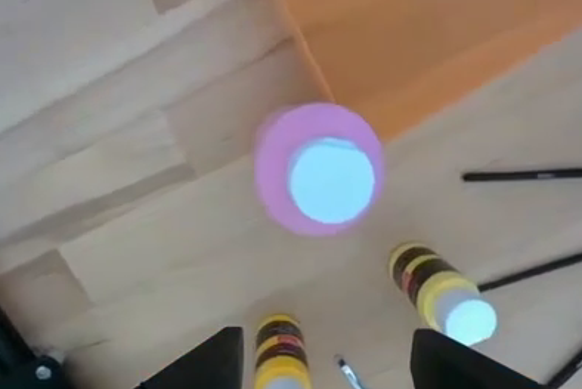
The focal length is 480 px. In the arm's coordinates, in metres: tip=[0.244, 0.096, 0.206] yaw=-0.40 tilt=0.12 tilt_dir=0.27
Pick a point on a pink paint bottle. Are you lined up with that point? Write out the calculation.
Pink paint bottle: at (318, 169)
Where the gripper would land: (269, 204)
Offset right in the picture ≈ 0.007 m
Offset up in the picture ≈ 0.035 m
Picture right, in the arm's axes = (cos(yaw), sin(yaw)) = (cos(-0.40), sin(-0.40)) = (0.921, -0.389)
Picture up, in the arm's axes = (-sin(yaw), cos(yaw)) = (0.389, 0.921)
Move = offset right * picture right + offset up * picture up = 0.007 * (0.921, -0.389) + 0.035 * (0.389, 0.921) = (0.020, 0.030) m
Goal = tip + move = (0.244, 0.096) + (0.020, 0.030) = (0.264, 0.126) m
Length of the move = sqrt(0.020^2 + 0.030^2) = 0.036 m
Lined up (within 0.02 m)? 0.036 >= 0.02, so no
